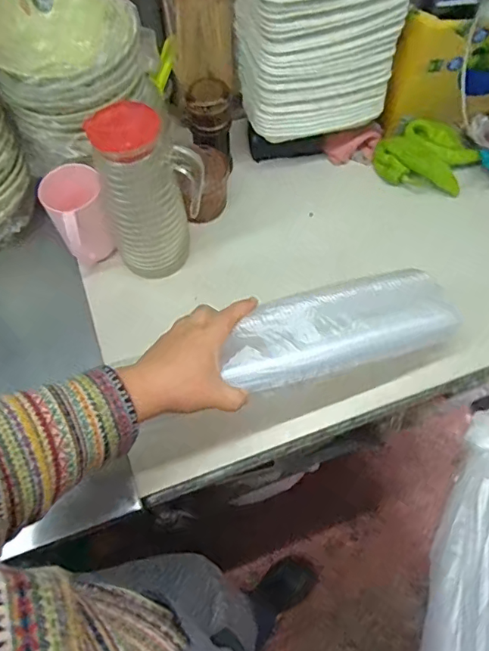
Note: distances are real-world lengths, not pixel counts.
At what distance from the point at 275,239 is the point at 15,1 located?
42.9cm

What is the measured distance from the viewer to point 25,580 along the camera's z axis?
0.649ft

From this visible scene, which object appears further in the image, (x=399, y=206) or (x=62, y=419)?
(x=399, y=206)

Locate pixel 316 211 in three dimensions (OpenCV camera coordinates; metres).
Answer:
(0.101, -0.164, 0.713)

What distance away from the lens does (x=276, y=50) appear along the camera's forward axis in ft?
1.929

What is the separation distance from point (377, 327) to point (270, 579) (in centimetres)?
81.7

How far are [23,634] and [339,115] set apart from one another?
0.689 metres

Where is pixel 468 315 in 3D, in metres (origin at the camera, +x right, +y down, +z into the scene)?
(0.283, -0.014, 0.649)

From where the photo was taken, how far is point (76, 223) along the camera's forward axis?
58.5 centimetres

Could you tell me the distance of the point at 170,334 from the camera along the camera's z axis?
1.591 ft

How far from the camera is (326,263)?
0.696 metres

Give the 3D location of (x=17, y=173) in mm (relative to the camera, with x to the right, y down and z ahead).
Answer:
(-289, -195, 615)

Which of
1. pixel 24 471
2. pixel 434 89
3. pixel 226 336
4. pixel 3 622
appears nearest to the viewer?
pixel 3 622

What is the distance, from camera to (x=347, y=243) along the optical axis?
700 mm

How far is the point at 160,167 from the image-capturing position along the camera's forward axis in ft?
1.718

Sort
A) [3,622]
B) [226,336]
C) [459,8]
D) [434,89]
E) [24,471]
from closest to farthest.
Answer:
[3,622], [24,471], [226,336], [459,8], [434,89]

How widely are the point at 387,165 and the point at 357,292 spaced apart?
0.293m

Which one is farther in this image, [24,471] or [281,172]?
[281,172]

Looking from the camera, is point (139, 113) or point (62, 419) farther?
point (139, 113)

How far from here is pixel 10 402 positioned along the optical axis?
36.9cm

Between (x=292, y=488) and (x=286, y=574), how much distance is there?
7.03 inches

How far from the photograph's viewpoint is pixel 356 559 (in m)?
1.198

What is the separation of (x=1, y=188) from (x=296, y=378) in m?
0.426
